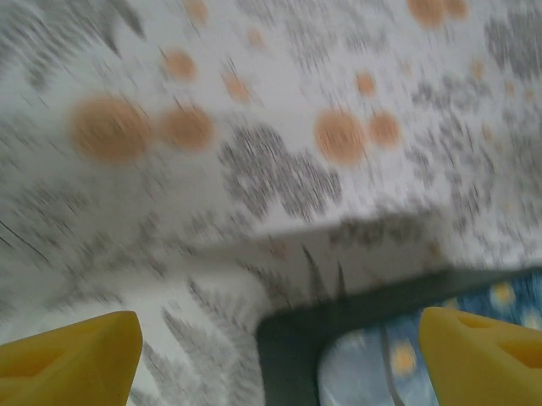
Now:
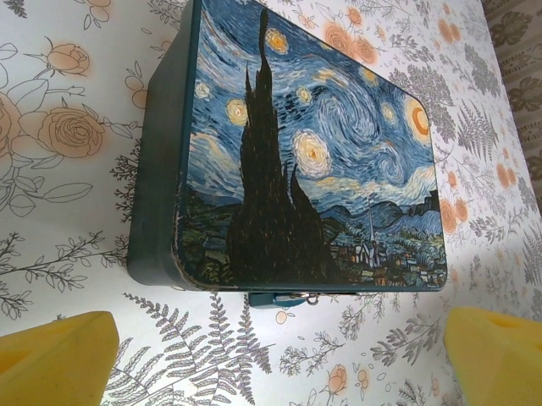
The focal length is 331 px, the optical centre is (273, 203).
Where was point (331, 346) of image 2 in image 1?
hidden
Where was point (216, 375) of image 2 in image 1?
hidden
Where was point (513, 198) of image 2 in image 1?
out of view
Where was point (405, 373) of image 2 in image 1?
hidden
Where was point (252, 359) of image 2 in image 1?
hidden
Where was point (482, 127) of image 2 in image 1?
out of view
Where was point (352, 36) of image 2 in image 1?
out of view
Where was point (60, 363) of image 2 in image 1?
on the gripper
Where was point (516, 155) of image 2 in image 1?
out of view
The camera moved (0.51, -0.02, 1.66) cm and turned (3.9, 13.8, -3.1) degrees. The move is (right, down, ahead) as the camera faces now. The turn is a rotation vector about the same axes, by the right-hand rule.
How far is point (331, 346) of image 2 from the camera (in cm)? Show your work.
In image 1: hidden, so can't triangulate
Depth by eye ≈ 23.1 cm
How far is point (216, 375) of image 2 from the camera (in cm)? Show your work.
In image 1: hidden, so can't triangulate
Depth by eye ≈ 17.9 cm
